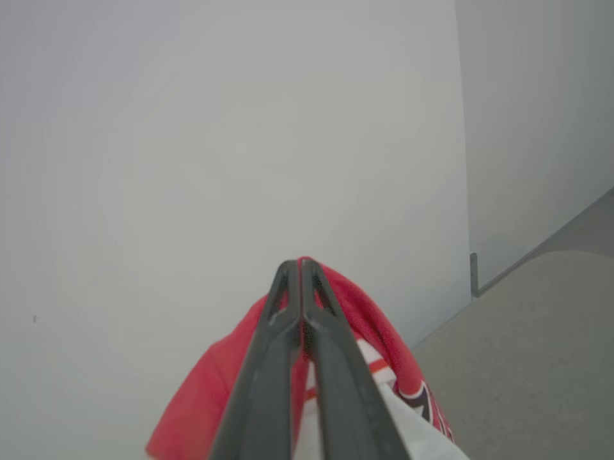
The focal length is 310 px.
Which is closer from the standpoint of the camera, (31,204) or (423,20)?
(31,204)

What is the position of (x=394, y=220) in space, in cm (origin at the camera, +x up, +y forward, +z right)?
(1.8, 58.7, 16.4)

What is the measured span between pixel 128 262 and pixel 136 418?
266 mm

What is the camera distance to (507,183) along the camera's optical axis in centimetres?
70.8

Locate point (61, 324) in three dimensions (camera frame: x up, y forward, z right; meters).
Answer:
(-0.120, 0.384, -0.309)

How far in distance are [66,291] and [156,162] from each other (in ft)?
0.635

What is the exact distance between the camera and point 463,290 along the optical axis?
2.505 ft

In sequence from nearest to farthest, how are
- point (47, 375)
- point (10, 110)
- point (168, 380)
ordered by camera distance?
point (10, 110)
point (47, 375)
point (168, 380)

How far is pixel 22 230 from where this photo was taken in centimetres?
33.3

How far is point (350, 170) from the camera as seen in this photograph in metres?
0.508

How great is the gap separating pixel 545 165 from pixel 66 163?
954mm

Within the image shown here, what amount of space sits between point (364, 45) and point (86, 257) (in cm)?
47.6

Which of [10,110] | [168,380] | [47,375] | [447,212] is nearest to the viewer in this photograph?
[10,110]

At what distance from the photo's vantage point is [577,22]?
660 mm

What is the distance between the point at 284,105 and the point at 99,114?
0.224 m

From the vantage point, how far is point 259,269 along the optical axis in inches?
19.26

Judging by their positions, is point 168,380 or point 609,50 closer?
point 168,380

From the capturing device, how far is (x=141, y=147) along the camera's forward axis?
14.29 inches

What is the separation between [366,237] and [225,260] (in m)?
0.255

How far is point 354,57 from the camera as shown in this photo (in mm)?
451

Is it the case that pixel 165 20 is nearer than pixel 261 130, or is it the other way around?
pixel 165 20

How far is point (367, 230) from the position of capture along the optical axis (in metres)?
0.566

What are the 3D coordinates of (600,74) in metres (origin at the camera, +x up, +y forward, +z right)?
(0.394, 0.753, 0.743)
